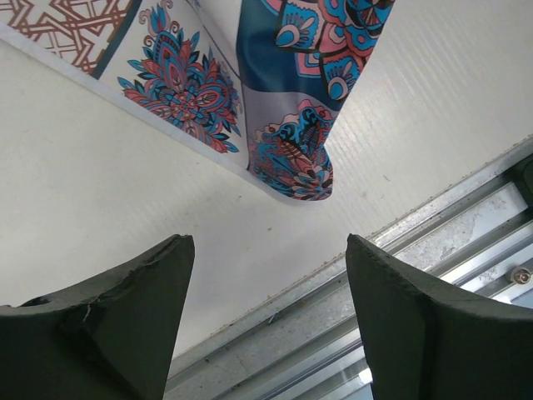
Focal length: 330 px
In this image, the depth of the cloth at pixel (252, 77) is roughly 6.0 inches.
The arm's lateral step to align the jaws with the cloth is 0.3 inches left.
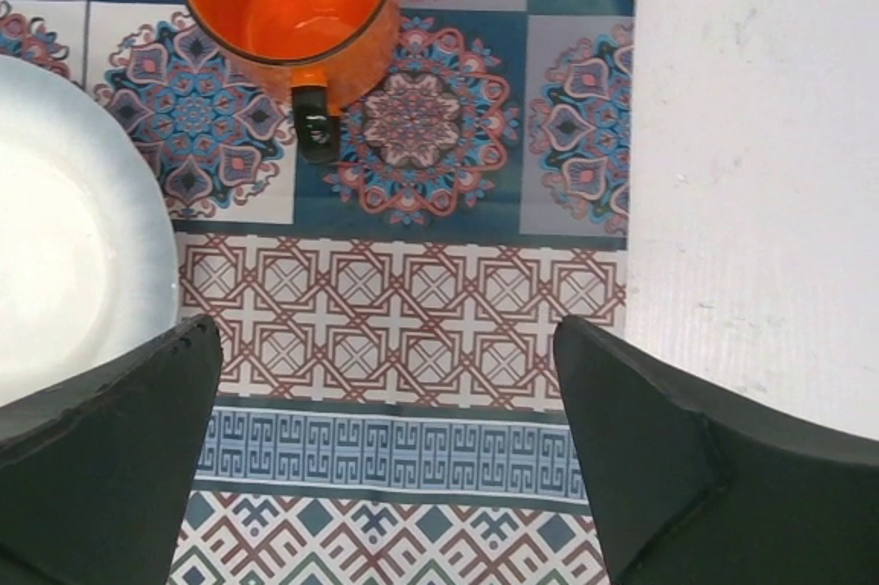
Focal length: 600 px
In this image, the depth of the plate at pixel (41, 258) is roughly 11.9 inches.
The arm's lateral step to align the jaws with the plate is 7.1 inches left.
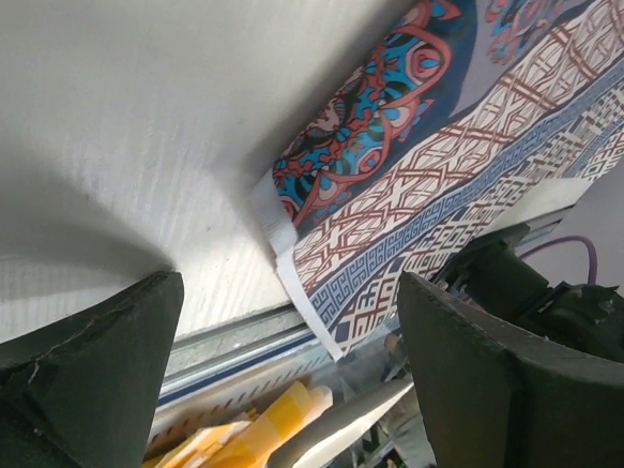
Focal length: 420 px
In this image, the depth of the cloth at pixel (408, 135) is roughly 5.3 inches.
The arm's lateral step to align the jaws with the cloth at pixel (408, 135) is 1.6 inches right.
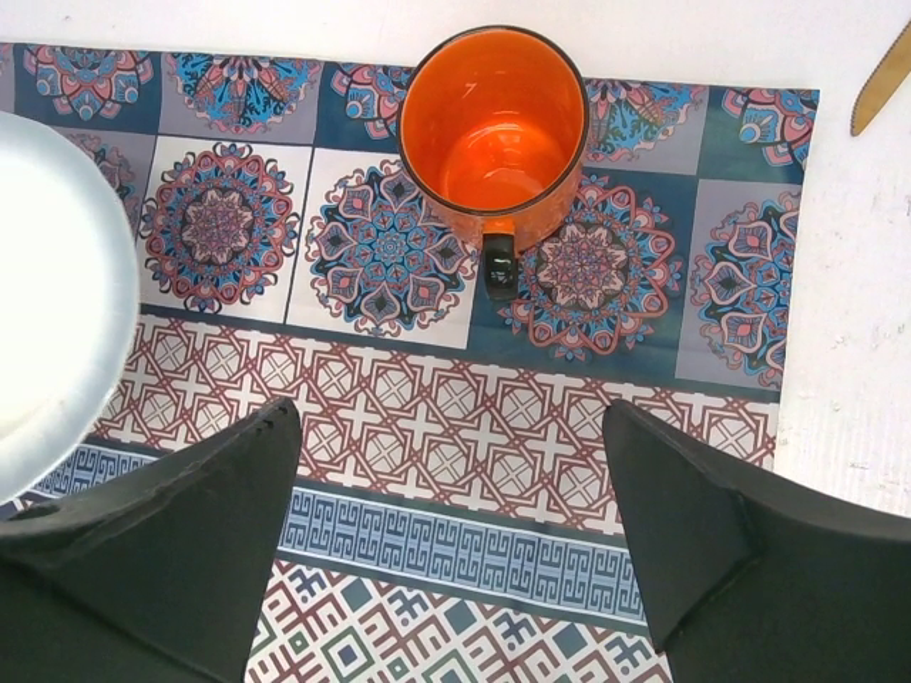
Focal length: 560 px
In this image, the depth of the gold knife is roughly 11.9 inches.
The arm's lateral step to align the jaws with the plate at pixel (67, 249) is 7.5 inches left.
